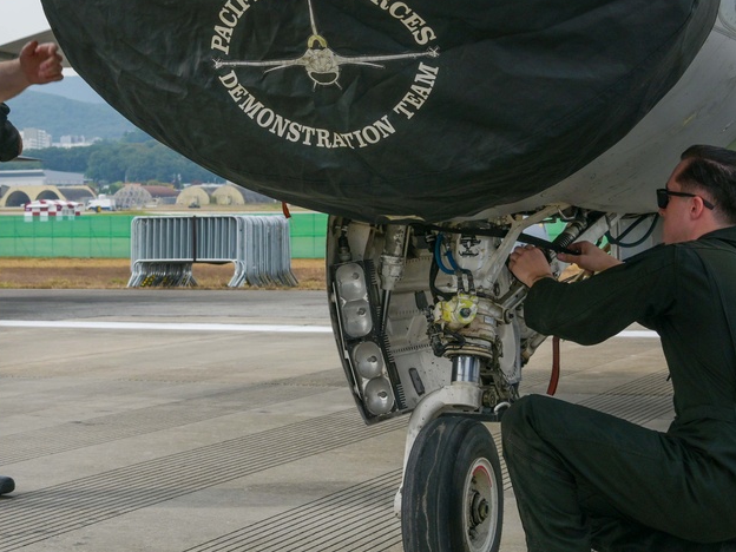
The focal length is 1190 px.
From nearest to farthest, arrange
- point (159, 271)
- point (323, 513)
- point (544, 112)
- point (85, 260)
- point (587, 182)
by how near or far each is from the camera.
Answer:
point (544, 112) → point (587, 182) → point (323, 513) → point (159, 271) → point (85, 260)

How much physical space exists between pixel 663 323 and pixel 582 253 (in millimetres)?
444

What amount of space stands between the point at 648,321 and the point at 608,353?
7698mm

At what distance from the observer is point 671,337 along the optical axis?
3300 mm

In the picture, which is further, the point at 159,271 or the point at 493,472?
the point at 159,271

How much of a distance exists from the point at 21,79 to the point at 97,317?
11811mm

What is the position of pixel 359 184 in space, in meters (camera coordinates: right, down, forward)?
(-0.02, -0.25, 3.26)

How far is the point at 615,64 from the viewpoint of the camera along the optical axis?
10.1 ft

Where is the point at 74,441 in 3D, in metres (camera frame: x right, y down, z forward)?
(-1.63, 0.92, 6.53)

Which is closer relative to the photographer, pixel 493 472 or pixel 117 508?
pixel 493 472

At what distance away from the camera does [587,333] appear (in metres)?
3.28

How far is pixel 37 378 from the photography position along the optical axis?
9412mm

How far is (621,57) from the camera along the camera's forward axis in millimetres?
3066

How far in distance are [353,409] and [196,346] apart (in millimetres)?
4360

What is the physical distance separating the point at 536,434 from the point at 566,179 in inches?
30.6

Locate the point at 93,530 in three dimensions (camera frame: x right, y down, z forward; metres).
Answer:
(-1.05, 0.97, 4.50)

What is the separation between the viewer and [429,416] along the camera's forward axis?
391 centimetres

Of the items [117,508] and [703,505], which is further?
[117,508]

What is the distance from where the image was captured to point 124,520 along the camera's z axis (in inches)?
184

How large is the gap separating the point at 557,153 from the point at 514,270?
1.54 feet

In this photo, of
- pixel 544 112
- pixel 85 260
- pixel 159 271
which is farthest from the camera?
pixel 85 260

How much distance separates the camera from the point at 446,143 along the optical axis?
3178 millimetres

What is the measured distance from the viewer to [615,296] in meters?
3.25
